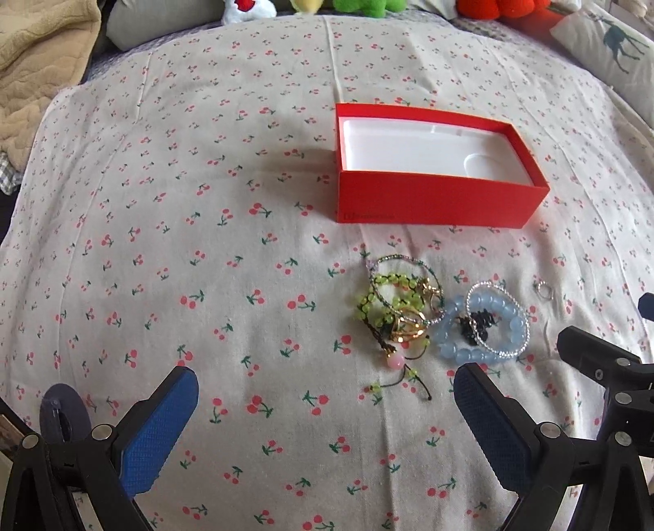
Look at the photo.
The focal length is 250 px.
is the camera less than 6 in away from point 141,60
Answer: Nope.
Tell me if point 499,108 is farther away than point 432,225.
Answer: Yep.
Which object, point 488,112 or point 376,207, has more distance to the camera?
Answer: point 488,112
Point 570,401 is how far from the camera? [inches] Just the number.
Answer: 6.0
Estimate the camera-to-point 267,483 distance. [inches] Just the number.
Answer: 5.8
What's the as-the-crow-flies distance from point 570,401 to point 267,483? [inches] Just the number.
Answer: 8.7
